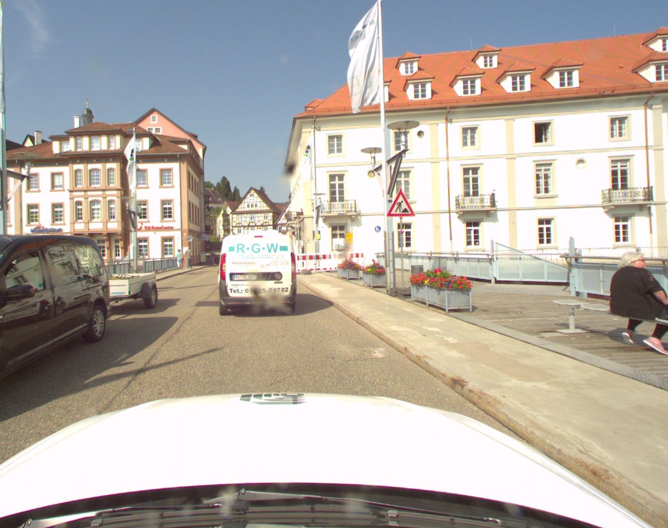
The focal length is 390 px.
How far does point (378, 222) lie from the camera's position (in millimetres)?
27927

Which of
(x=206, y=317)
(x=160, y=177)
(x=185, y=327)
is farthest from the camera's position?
(x=160, y=177)

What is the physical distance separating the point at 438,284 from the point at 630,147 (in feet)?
87.4

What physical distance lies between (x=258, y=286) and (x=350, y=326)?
83.8 inches

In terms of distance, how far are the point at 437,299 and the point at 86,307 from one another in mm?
6834

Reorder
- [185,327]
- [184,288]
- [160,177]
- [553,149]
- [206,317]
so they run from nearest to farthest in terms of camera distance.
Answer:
[185,327]
[206,317]
[184,288]
[553,149]
[160,177]

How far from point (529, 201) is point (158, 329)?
27.0 m

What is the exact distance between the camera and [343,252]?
27795 millimetres

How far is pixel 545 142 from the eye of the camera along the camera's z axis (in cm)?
2806

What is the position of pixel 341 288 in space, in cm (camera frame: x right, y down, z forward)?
(15, 79, 1354)

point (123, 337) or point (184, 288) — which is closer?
point (123, 337)

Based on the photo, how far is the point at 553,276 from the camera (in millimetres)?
13306

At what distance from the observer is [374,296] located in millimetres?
11232

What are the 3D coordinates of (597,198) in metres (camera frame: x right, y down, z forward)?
(16.52, -4.24, 28.34)

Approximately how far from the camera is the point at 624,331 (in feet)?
19.7

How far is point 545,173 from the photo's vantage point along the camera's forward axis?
2839 centimetres

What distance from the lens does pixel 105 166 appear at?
32.7 meters

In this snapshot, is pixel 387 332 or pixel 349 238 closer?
pixel 387 332

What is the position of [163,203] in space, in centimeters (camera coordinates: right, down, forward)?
(-1629, -570, 3493)

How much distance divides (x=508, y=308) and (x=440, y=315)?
1.73m

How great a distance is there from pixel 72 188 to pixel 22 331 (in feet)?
118

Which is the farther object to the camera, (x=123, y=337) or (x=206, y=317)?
(x=206, y=317)

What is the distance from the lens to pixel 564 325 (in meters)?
7.26
